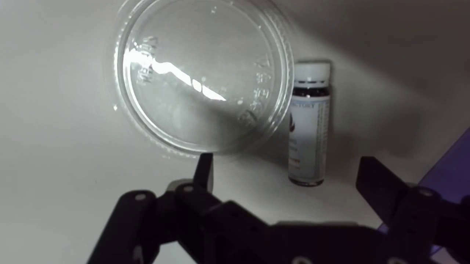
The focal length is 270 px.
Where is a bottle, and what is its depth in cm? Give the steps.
Pixel: (310, 95)
Edge pixels: (305, 186), (312, 63)
Size in pixels = sqrt((312 - 305)^2 + (186 - 63)^2) = 123 px
True size: about 8.0 cm
Depth = focal length * true size / size in pixels = 270 * 8.0 / 123 = 17.6 cm
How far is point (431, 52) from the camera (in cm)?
16.8
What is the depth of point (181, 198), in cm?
10.8
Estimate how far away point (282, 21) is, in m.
0.170
